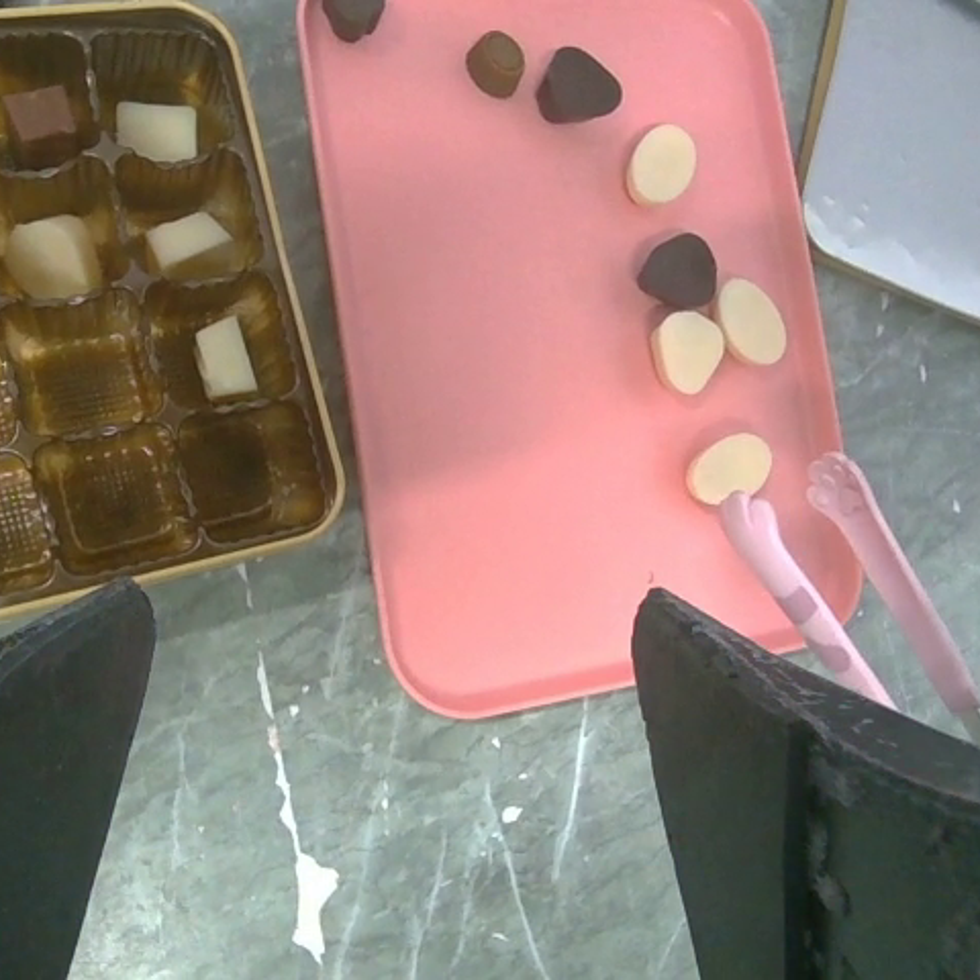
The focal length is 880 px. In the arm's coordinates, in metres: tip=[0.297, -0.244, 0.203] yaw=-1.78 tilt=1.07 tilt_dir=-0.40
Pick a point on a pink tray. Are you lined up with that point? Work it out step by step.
Pink tray: at (525, 437)
Spot straight below the gripper: (236, 612)
Gap right in the picture ≈ 0.113 m
Gap up in the picture ≈ 0.073 m
Picture right, in the arm's axes = (cos(yaw), sin(yaw)) = (cos(-1.78), sin(-1.78)) = (-0.208, -0.978)
Picture up, in the arm's axes = (-sin(yaw), cos(yaw)) = (0.978, -0.208)
Move = gap right * picture right + gap up * picture up = 0.113 * (-0.208, -0.978) + 0.073 * (0.978, -0.208) = (0.048, -0.126) m
Goal = tip + move = (0.297, -0.244) + (0.048, -0.126) = (0.345, -0.370) m
Length of the move = sqrt(0.048^2 + (-0.126)^2) = 0.135 m
Lined up (within 0.02 m)? 0.135 >= 0.02, so no
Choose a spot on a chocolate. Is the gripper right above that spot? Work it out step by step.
Chocolate: at (580, 90)
Spot straight below the gripper: (236, 612)
Gap right in the picture ≈ 0.128 m
Gap up in the picture ≈ 0.218 m
Picture right, in the arm's axes = (cos(yaw), sin(yaw)) = (cos(-1.78), sin(-1.78)) = (-0.208, -0.978)
Picture up, in the arm's axes = (-sin(yaw), cos(yaw)) = (0.978, -0.208)
Move = gap right * picture right + gap up * picture up = 0.128 * (-0.208, -0.978) + 0.218 * (0.978, -0.208) = (0.187, -0.171) m
Goal = tip + move = (0.297, -0.244) + (0.187, -0.171) = (0.484, -0.415) m
Length of the move = sqrt(0.187^2 + (-0.171)^2) = 0.253 m
Lined up (within 0.02 m)? 0.253 >= 0.02, so no
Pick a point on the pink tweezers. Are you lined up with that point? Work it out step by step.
Pink tweezers: at (748, 515)
Spot straight below the gripper: (236, 612)
Gap right in the picture ≈ 0.214 m
Gap up in the picture ≈ 0.045 m
Picture right, in the arm's axes = (cos(yaw), sin(yaw)) = (cos(-1.78), sin(-1.78)) = (-0.208, -0.978)
Picture up, in the arm's axes = (-sin(yaw), cos(yaw)) = (0.978, -0.208)
Move = gap right * picture right + gap up * picture up = 0.214 * (-0.208, -0.978) + 0.045 * (0.978, -0.208) = (-0.001, -0.219) m
Goal = tip + move = (0.297, -0.244) + (-0.001, -0.219) = (0.296, -0.463) m
Length of the move = sqrt((-0.001)^2 + (-0.219)^2) = 0.219 m
Lined up (within 0.02 m)? 0.219 >= 0.02, so no
